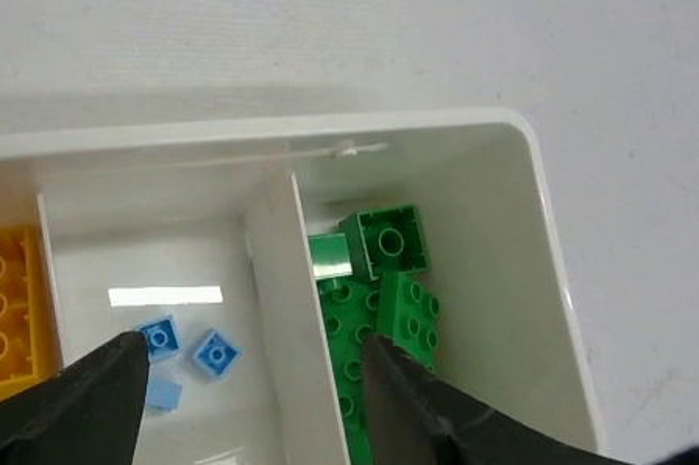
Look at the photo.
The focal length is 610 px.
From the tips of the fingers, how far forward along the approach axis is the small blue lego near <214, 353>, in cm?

6.0 cm

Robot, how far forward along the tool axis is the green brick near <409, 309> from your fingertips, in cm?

7.5 cm

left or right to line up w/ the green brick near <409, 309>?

right

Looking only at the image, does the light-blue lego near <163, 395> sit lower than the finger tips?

yes

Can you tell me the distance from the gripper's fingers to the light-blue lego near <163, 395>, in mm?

106 mm

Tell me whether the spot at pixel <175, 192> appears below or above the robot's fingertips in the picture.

above

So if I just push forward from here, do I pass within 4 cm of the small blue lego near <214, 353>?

no

